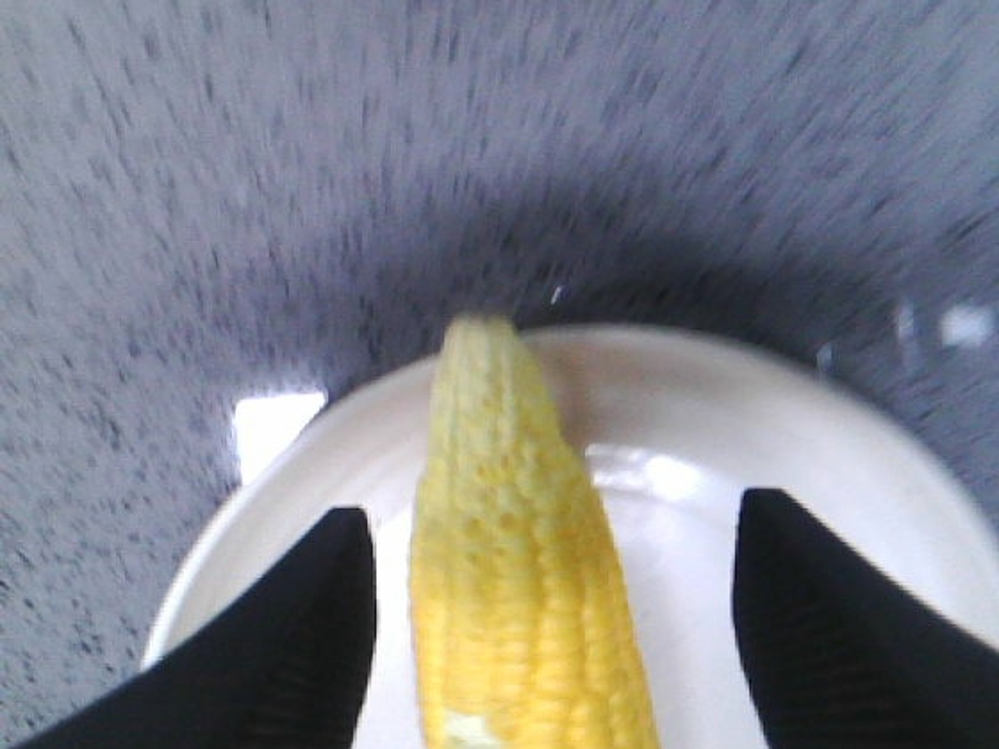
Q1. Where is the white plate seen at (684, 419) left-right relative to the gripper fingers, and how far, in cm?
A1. right: 3.1 centimeters

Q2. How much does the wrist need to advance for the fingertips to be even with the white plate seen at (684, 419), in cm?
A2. ~7.4 centimeters

